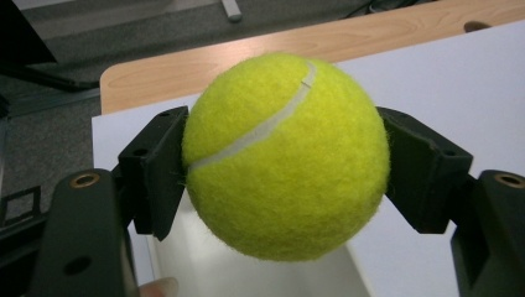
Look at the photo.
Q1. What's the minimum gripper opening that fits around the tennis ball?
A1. About 0.067 meters.

